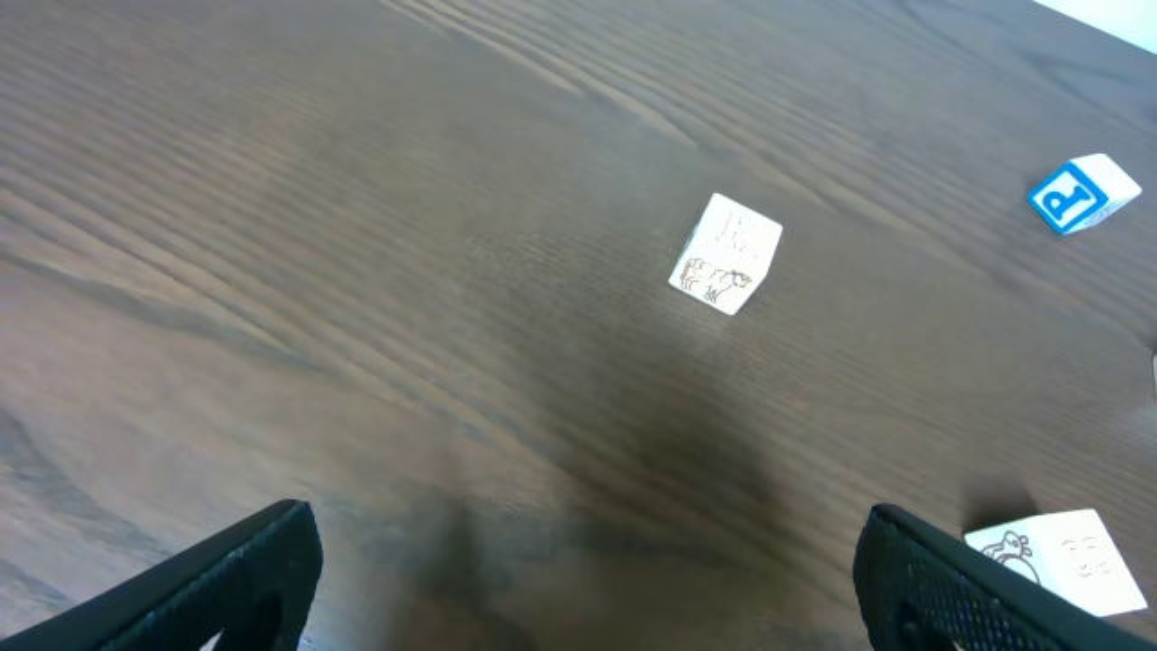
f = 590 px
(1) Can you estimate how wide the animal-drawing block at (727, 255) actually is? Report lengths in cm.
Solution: 3.1
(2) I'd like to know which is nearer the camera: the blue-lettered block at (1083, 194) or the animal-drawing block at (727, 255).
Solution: animal-drawing block
